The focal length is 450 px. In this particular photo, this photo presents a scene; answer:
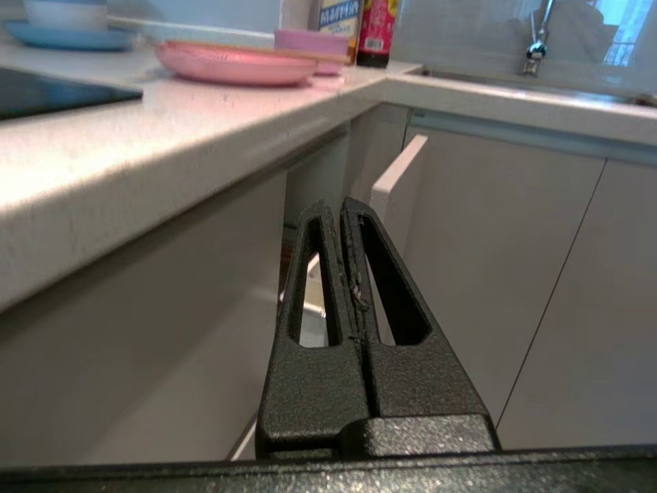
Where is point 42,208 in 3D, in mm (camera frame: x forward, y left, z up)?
(182, 123, 16)

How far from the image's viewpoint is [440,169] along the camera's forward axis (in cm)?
80.9

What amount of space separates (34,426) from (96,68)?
413 mm

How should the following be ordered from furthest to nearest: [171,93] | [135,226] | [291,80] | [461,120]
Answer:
[461,120]
[291,80]
[171,93]
[135,226]

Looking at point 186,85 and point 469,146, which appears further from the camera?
point 469,146

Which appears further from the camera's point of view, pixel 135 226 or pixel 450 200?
pixel 450 200

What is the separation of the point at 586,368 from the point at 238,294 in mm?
737

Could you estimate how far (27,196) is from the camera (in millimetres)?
175

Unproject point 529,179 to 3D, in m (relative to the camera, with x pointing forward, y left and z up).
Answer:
(0.766, -0.340, 0.115)

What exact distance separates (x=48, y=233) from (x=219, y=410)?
1.183ft

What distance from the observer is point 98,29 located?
0.657m

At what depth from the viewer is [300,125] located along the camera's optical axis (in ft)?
1.396

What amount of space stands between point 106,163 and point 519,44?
1269 mm

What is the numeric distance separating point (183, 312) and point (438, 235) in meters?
0.598

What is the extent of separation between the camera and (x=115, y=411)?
0.312 meters

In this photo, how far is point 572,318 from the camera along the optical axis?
83.7 centimetres

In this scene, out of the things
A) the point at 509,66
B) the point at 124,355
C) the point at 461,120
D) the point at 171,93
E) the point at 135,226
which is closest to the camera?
the point at 135,226

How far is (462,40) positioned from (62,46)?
1.019 m

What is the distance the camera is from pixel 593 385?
0.872 metres

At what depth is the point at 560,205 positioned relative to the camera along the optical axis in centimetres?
76.6

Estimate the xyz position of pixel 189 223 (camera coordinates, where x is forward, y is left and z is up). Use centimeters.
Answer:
(34.3, 11.0, 1.8)

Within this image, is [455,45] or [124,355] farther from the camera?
[455,45]

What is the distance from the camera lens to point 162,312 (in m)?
0.338
